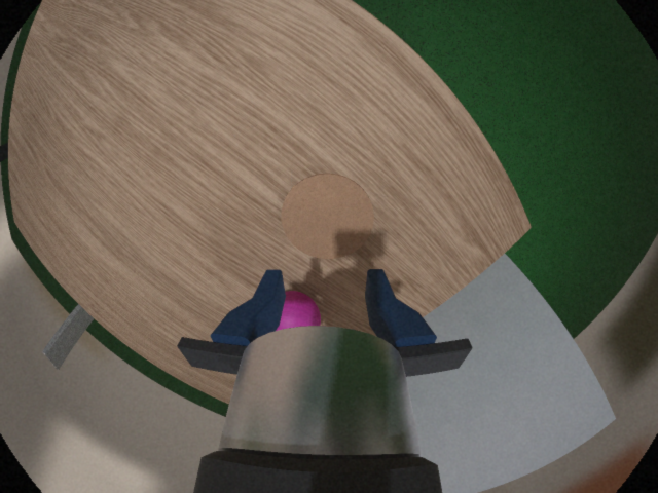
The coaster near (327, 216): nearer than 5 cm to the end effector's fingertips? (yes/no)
no

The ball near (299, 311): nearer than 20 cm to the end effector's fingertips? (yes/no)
yes

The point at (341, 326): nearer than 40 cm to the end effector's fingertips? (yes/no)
yes

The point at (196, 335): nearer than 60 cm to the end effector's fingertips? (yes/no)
yes

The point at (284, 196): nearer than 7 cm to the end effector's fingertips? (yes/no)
no

